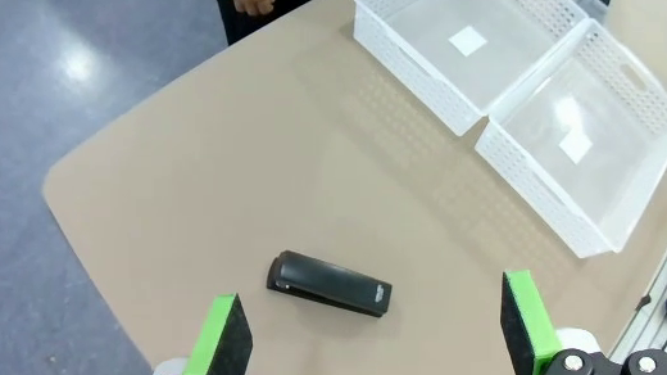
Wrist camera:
From one end to the other, the small black stapler near (x=308, y=278) is roughly 115 millimetres.
